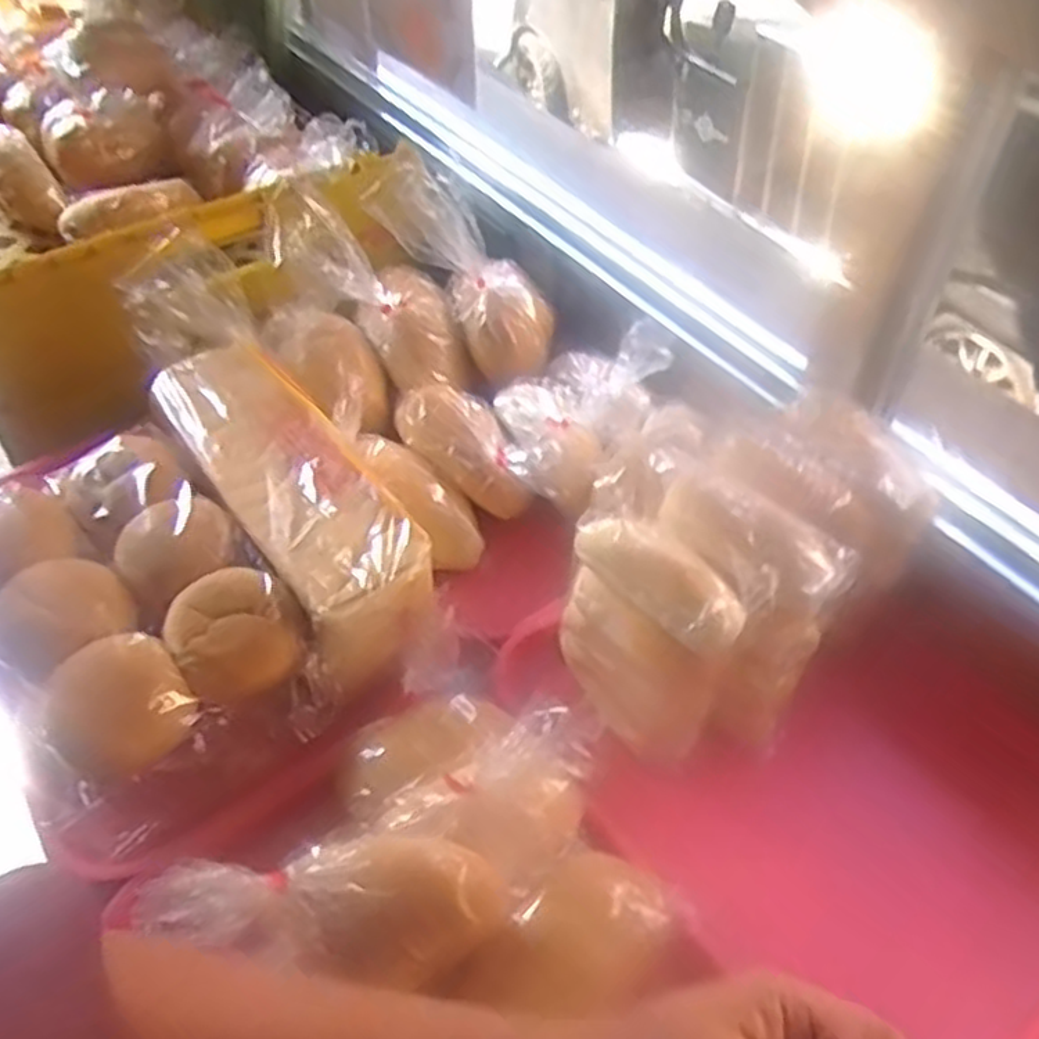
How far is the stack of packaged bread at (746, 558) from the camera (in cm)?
66.9
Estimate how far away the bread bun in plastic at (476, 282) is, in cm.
83.7
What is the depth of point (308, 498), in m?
0.68
